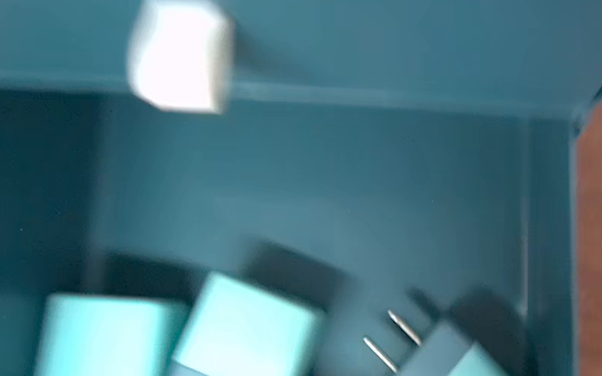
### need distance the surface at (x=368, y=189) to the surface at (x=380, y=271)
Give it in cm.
3.4 centimetres

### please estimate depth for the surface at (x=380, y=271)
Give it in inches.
Roughly 8.4 inches.

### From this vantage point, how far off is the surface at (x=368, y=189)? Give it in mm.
That's 222 millimetres.

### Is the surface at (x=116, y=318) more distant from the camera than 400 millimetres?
no

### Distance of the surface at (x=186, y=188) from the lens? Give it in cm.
The camera is 23.9 centimetres from the surface at (x=186, y=188).

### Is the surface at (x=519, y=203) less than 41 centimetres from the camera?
yes

